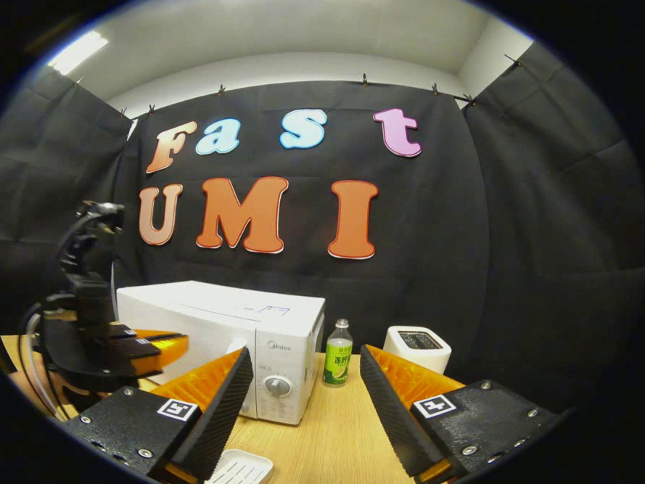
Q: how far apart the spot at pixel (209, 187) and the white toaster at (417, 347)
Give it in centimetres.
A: approximately 86.6 centimetres
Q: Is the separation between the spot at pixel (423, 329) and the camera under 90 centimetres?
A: yep
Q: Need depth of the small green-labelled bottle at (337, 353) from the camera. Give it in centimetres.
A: approximately 44.4 centimetres
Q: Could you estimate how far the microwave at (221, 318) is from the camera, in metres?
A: approximately 0.312 metres
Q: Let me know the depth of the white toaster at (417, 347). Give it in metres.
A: approximately 0.382 metres
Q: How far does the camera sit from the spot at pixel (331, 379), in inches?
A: approximately 17.4 inches
